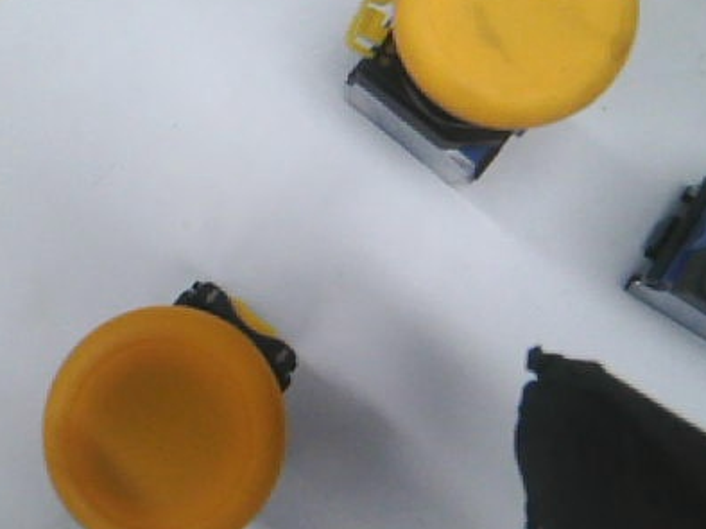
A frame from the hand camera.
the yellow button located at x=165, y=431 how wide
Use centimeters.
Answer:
3.8 cm
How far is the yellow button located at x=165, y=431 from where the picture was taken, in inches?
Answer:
5.3 in
